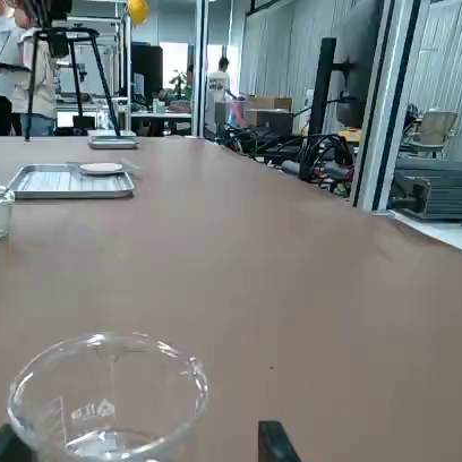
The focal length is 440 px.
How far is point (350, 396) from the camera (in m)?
0.245
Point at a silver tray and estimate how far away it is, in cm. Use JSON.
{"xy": [36, 180], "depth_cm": 77.1}
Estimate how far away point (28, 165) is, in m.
0.867
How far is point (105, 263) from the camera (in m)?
0.424
